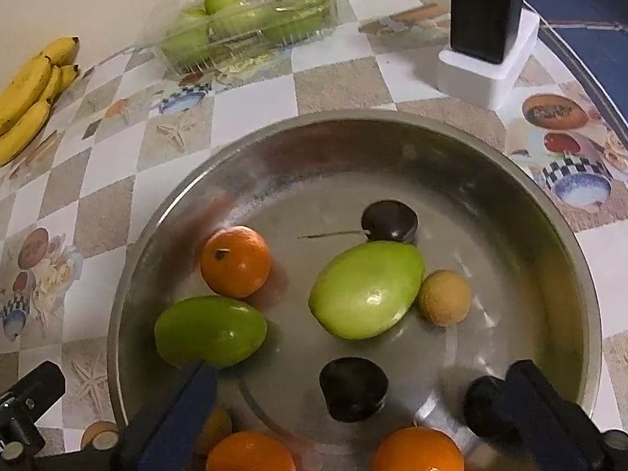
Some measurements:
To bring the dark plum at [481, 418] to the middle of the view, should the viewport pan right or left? right
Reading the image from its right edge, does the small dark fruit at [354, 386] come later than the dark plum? yes
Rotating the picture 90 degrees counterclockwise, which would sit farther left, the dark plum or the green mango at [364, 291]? the green mango
